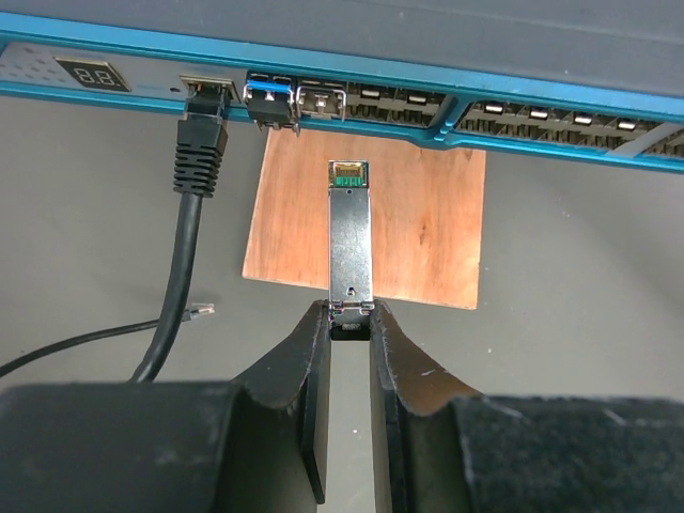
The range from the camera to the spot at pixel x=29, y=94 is 6 inches.
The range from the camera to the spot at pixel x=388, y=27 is 4 inches.
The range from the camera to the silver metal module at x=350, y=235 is 5 inches.
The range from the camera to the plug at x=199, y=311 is 15 inches.
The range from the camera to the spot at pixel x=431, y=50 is 4 inches.
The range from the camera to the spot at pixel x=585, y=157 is 6 inches.
